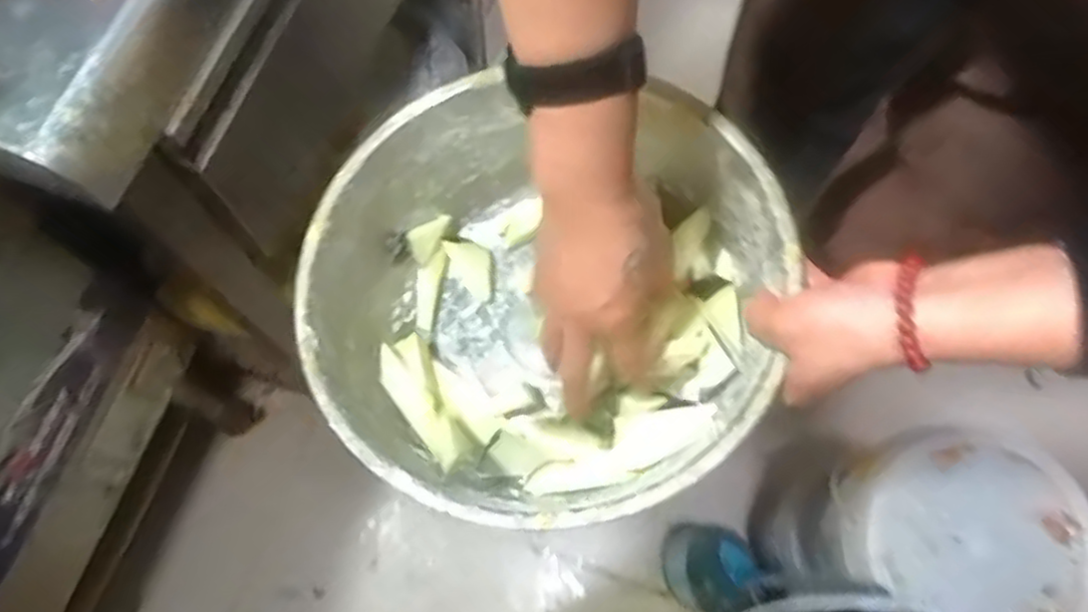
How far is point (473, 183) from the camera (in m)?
0.426
